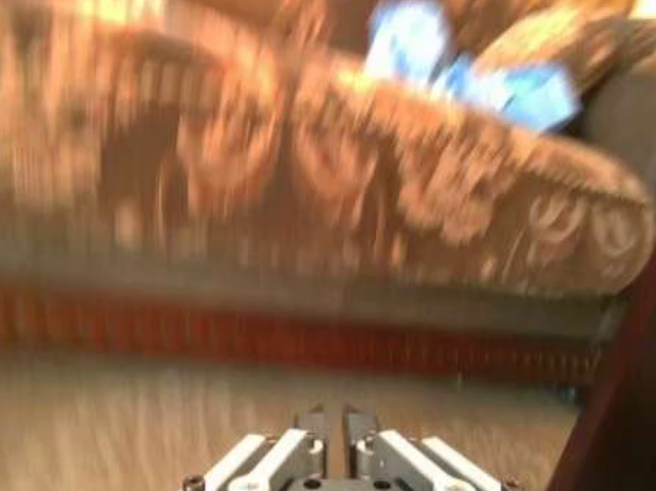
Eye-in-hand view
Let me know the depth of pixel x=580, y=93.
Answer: 112.4 centimetres
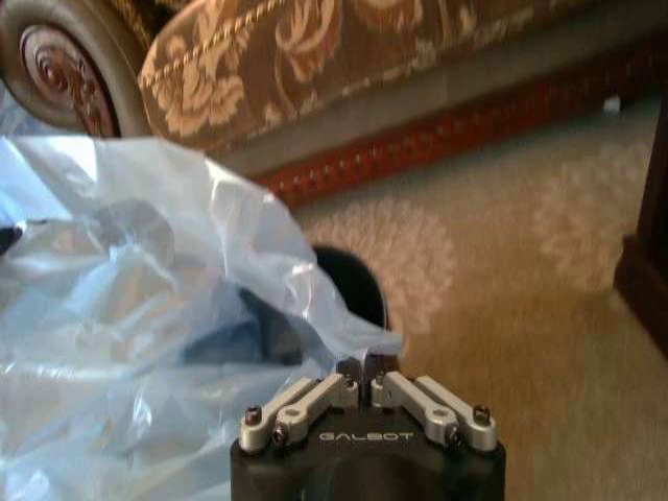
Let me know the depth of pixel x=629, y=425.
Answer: 42.2 centimetres
